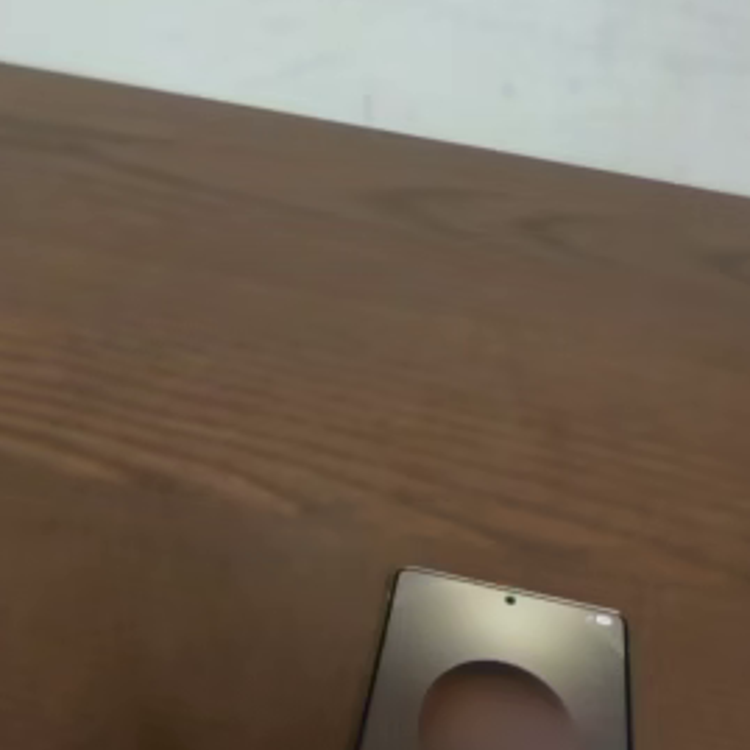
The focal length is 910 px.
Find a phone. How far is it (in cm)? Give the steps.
Pixel: (497, 712)
Endpoints: (372, 677), (628, 677)
Apparent size = 628 - 372 = 256 px
Physical size ≈ 8.1 cm
Distance from the camera = focal length * physical size / apparent size = 910 * 8.1 / 256 = 28.8 cm
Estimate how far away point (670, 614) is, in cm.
30.6
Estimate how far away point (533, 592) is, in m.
0.30
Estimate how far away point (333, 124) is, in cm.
60.4
